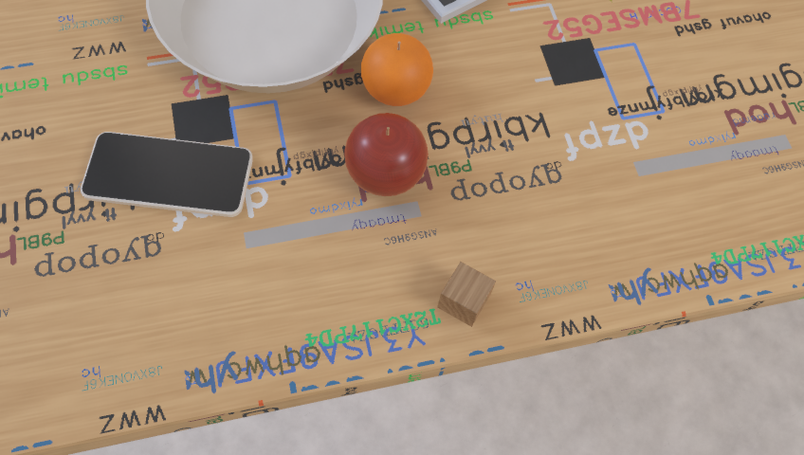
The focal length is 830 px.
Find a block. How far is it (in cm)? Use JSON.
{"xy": [465, 294], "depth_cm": 72.0}
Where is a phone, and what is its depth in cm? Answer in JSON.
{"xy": [168, 173], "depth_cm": 78.8}
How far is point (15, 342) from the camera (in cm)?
71.9
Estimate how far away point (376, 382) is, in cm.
72.4
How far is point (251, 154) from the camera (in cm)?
80.3
